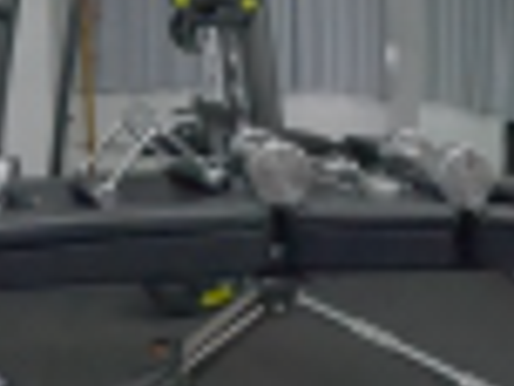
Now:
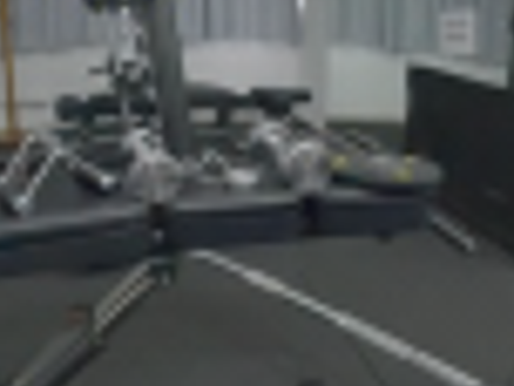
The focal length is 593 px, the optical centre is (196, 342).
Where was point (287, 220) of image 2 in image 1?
[437, 240]
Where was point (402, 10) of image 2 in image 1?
[491, 69]
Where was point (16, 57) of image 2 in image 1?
[98, 96]
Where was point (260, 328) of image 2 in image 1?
out of view
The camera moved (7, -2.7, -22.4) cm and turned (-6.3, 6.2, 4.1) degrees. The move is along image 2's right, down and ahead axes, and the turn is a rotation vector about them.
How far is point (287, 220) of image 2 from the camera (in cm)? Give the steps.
In image 1: (437, 240)
Lens distortion: too large to triangulate
Estimated depth: about 91.3 cm
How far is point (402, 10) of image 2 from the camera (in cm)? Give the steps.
In image 1: (491, 69)
Lens distortion: too large to triangulate
Estimated depth: about 419.0 cm
